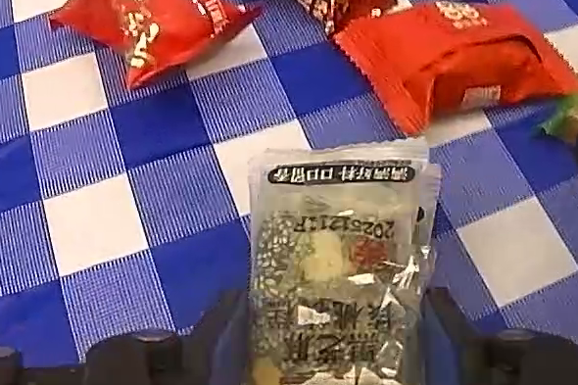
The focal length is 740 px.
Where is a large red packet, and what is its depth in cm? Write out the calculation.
Location: (435, 60)
Opposite edges: (442, 1), (470, 109)
Span in pixels = √((470 - 442)² + (109 - 1)²) = 112 px
True span ≈ 3.5 cm
Depth = focal length · true span / span in pixels = 740 · 3.5 / 112 = 23.1 cm
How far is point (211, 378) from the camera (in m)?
0.10
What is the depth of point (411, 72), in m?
0.22
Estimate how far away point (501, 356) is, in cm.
9.8
